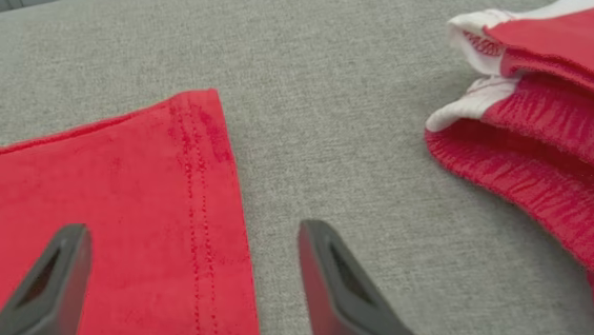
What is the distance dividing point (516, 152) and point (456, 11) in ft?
0.348

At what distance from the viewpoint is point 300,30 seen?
25.5 cm

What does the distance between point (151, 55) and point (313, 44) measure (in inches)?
2.94

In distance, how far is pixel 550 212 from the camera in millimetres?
165

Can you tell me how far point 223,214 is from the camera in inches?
6.77

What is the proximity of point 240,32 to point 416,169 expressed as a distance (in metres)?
0.112

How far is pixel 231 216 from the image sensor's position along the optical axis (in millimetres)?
172

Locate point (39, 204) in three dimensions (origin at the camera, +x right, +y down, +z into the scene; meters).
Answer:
(-0.093, 0.013, 0.174)

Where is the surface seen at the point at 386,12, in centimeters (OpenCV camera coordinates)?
(4.0, -7.3, 26.4)

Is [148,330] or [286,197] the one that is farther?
[286,197]

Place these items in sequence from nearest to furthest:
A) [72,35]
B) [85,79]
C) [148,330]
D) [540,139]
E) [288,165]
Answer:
[148,330], [540,139], [288,165], [85,79], [72,35]

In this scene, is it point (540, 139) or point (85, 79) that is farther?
point (85, 79)

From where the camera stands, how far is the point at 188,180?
0.180m

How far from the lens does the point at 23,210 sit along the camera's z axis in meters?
0.172

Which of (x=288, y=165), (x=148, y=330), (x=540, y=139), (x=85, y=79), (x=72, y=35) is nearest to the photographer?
(x=148, y=330)

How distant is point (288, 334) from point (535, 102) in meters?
0.097

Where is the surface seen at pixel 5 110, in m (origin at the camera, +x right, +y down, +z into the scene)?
(-0.129, -0.027, 0.212)

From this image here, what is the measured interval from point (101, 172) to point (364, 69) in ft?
0.386

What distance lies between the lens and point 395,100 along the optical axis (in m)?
0.219

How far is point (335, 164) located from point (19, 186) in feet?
0.387

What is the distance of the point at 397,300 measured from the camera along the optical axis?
0.161m

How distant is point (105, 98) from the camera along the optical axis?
0.713ft
